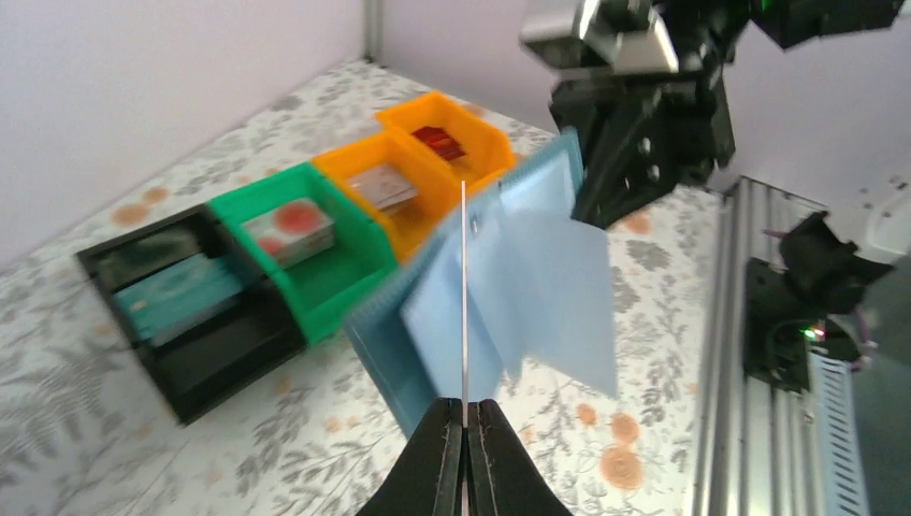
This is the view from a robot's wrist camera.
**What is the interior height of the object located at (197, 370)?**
8 centimeters

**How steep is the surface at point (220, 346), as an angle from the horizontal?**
0 deg

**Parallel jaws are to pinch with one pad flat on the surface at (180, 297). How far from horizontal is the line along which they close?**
86 deg

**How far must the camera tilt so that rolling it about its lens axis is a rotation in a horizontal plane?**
42 deg

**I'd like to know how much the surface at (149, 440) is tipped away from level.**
0 deg

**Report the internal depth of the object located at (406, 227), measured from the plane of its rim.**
8 centimeters

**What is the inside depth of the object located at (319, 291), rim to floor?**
8 centimeters

